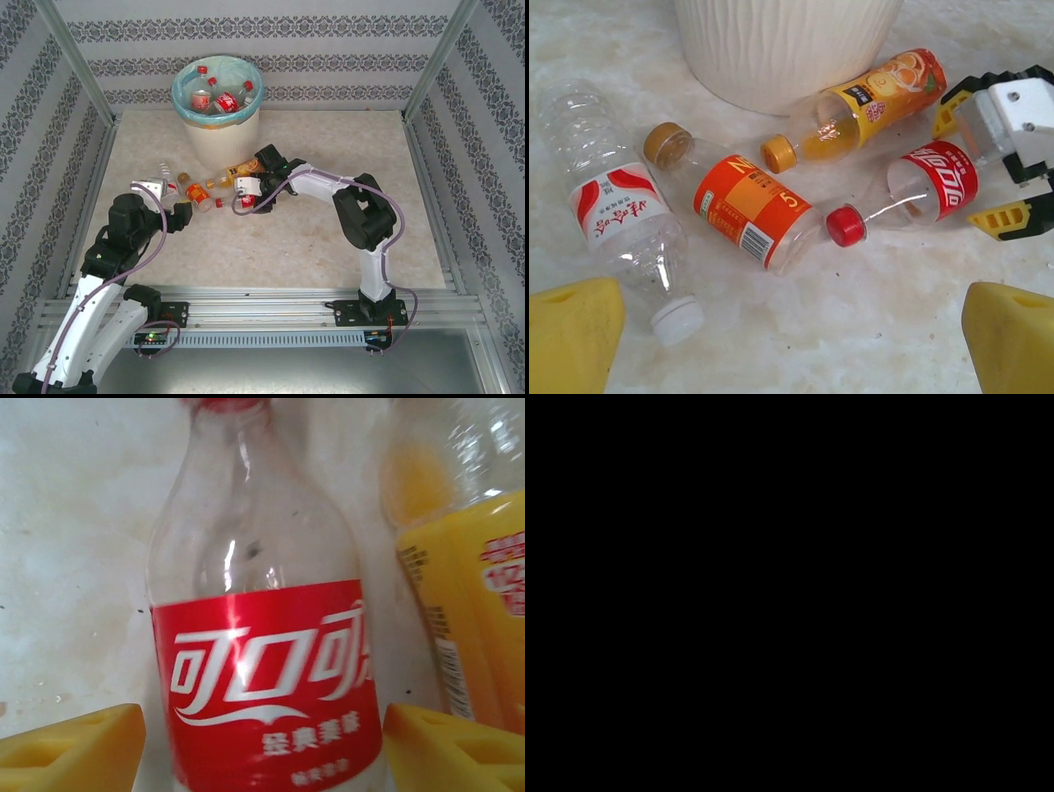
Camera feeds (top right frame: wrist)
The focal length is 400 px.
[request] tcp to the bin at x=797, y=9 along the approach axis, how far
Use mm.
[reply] About 247 mm.
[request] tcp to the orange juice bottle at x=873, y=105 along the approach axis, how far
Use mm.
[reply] About 274 mm.
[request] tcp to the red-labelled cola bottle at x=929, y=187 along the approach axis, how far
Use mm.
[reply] About 202 mm.
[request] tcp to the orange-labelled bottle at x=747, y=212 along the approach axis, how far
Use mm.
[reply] About 168 mm.
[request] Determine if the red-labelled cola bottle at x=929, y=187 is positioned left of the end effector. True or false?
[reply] false
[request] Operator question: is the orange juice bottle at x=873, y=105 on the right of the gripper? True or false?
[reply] true
